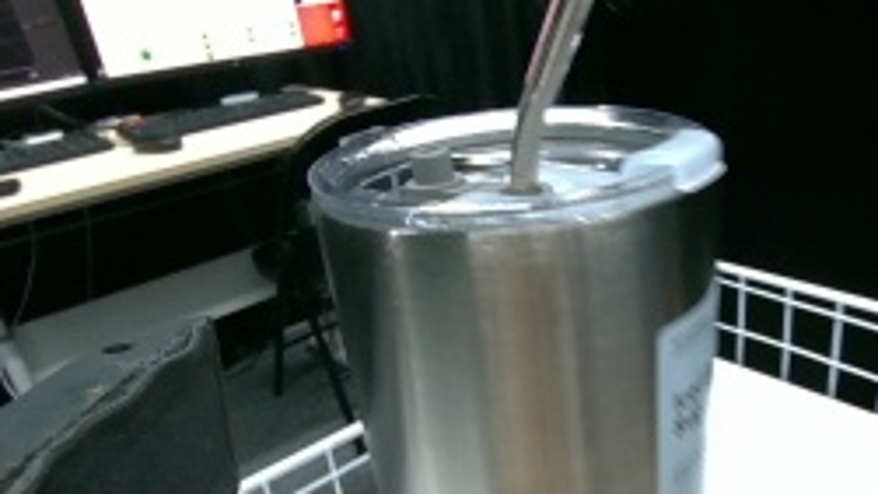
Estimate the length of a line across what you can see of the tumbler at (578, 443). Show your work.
Physical size ≈ 7.3 cm
Opposite edges: (369, 443), (701, 443)
Size in pixels = 701 - 369 = 332 px
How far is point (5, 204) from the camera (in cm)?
119.1
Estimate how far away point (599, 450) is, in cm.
15.1
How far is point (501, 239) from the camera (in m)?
0.13
